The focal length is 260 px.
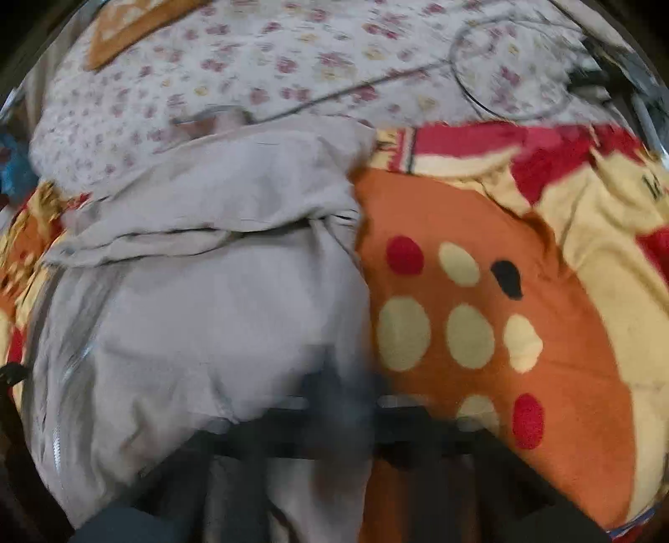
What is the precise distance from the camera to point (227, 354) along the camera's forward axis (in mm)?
125

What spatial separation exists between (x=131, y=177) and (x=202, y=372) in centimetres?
26.7

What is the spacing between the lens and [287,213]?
148mm

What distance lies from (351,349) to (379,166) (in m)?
0.205

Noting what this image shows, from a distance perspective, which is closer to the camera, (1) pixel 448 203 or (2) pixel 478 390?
(2) pixel 478 390

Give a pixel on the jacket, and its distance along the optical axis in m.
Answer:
[218,301], 0.142 m

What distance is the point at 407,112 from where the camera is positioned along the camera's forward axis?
27.9 cm

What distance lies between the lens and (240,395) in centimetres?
11.3

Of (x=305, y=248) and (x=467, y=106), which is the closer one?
(x=305, y=248)

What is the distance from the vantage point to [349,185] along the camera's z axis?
16.2 centimetres

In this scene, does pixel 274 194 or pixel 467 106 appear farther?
pixel 467 106

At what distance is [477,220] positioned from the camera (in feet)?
0.627

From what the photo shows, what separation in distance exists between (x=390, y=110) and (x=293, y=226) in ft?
0.803

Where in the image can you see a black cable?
(461,85)

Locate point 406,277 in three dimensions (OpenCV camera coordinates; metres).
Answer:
(0.042, -0.005, 0.156)

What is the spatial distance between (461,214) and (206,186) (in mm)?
204

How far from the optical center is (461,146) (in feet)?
0.733

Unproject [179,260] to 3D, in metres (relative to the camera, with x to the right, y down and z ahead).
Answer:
(-0.122, -0.020, 0.169)

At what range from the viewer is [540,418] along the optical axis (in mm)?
99
